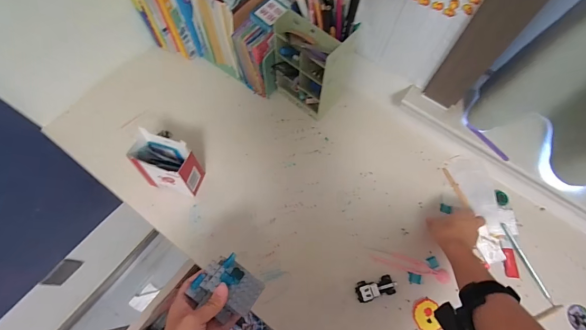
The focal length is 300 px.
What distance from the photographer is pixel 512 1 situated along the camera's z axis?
1.167ft

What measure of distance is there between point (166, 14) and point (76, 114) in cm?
29.0

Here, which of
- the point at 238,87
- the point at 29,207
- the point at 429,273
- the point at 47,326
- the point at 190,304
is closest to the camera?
the point at 190,304

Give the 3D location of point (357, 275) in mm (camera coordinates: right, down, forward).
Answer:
(118, 201, 552)

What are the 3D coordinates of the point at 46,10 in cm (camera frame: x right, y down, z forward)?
(-45.0, -28.3, 56.9)

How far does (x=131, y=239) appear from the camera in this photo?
1158mm

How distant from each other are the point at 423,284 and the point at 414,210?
0.448 ft

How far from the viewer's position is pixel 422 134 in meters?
0.662

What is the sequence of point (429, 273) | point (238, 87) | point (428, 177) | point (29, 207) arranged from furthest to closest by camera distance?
point (29, 207) → point (238, 87) → point (428, 177) → point (429, 273)

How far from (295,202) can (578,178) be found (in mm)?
499

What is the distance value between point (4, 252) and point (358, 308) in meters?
0.875

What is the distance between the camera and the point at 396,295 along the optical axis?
53.6 cm

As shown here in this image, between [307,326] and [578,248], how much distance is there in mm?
545

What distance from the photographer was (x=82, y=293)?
1100 millimetres

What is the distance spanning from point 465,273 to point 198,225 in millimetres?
460

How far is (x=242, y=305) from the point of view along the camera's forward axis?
39.5cm

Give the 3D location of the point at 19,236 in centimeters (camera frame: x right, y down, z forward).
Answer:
(-69.6, 18.1, 80.4)

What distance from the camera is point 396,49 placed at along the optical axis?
0.540 meters

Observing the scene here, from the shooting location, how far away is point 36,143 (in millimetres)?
687

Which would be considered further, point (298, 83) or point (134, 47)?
point (134, 47)

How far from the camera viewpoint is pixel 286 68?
0.615m

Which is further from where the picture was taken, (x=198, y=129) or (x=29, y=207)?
(x=29, y=207)

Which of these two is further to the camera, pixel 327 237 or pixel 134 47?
pixel 134 47
